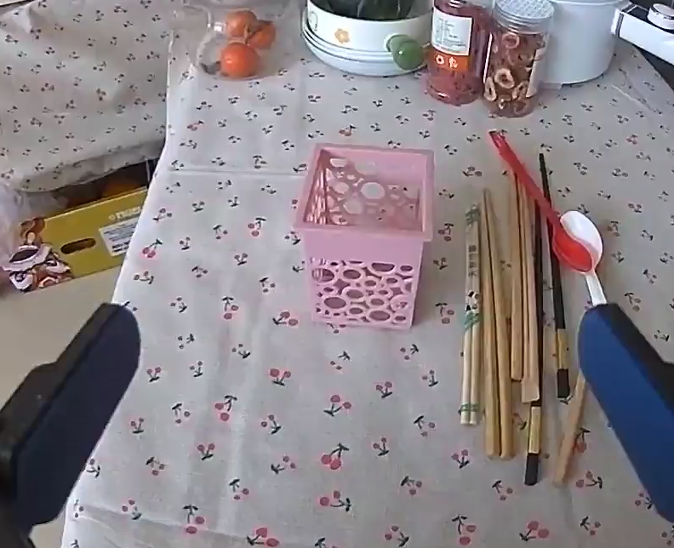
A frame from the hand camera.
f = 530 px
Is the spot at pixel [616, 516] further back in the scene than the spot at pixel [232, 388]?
No.
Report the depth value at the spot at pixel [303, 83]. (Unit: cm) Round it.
53 cm.
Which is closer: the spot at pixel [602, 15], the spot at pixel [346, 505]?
The spot at pixel [346, 505].
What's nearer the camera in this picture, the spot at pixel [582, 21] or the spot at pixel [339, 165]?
The spot at pixel [339, 165].
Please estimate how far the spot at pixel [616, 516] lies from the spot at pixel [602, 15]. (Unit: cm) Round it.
47 cm.
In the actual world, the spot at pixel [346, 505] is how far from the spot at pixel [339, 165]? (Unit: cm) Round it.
21 cm.
